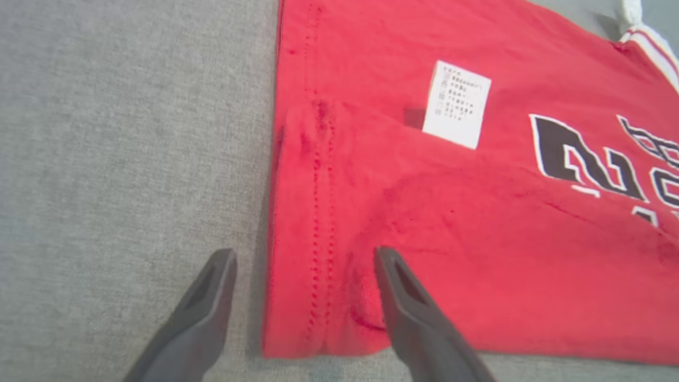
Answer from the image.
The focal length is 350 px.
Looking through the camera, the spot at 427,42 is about 208mm away.
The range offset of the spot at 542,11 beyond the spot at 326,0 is 82mm.
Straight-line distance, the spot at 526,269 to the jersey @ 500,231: 23mm.
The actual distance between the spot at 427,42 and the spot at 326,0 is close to 60mm.
